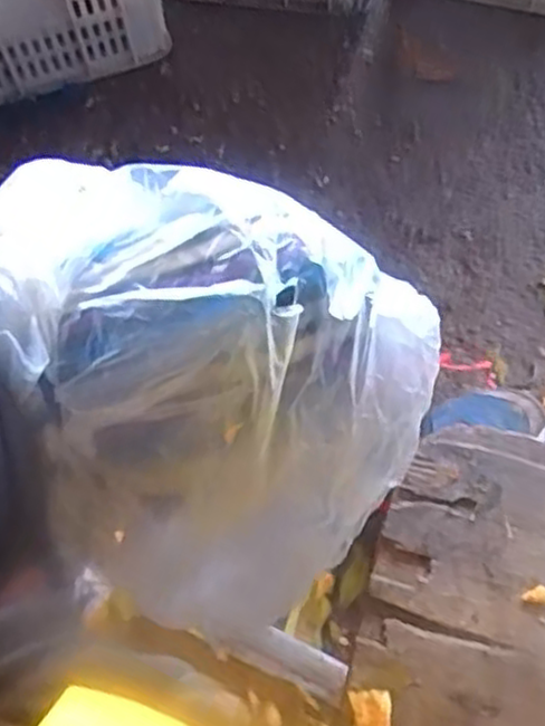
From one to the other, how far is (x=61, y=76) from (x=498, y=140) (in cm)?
59.7

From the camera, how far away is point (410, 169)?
40.39 inches

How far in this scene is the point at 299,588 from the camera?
48.6cm

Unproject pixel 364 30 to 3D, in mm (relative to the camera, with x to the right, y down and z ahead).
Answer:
(133, -480, 1093)

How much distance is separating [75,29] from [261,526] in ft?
2.651

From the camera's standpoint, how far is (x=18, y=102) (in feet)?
3.507

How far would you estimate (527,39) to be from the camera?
42.50 inches

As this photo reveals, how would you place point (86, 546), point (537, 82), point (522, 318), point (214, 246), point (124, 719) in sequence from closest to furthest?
point (124, 719), point (214, 246), point (86, 546), point (522, 318), point (537, 82)

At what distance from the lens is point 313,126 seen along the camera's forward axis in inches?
42.40

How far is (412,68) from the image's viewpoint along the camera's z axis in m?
1.089

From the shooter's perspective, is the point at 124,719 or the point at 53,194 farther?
the point at 53,194

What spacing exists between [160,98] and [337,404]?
2.681 feet

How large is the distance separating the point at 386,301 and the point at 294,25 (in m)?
0.828

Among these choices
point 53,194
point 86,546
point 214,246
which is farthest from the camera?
point 53,194

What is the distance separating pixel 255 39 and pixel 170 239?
0.815 meters

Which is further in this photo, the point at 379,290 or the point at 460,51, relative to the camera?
the point at 460,51

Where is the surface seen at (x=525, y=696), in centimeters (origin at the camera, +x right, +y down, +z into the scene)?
(12.9, 16.7, 42.6)

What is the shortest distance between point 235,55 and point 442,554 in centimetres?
86.7

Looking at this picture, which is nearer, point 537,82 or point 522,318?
point 522,318

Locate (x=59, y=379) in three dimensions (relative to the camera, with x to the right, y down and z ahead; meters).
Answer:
(-0.106, 0.007, 0.409)

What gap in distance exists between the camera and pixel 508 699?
0.426m

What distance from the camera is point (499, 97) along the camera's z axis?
1.045 m

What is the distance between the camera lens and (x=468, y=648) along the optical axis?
43.7cm
